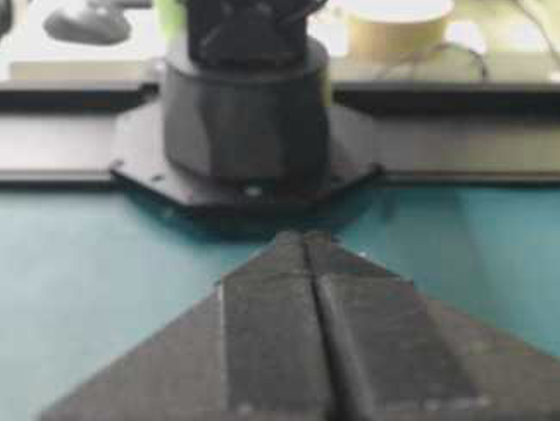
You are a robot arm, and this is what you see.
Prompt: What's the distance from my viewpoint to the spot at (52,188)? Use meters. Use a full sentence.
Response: Looking through the camera, the spot at (52,188) is about 0.681 meters away.

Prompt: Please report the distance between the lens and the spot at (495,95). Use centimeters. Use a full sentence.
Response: The depth of the spot at (495,95) is 77.2 centimeters.

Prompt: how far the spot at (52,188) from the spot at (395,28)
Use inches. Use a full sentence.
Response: From the spot at (52,188) to the spot at (395,28) it is 14.2 inches.

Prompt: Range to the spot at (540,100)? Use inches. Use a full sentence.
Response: Seen from the camera, the spot at (540,100) lies at a depth of 30.4 inches.

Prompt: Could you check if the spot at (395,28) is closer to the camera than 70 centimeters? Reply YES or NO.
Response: NO.

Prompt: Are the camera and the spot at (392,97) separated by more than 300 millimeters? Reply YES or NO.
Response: YES.

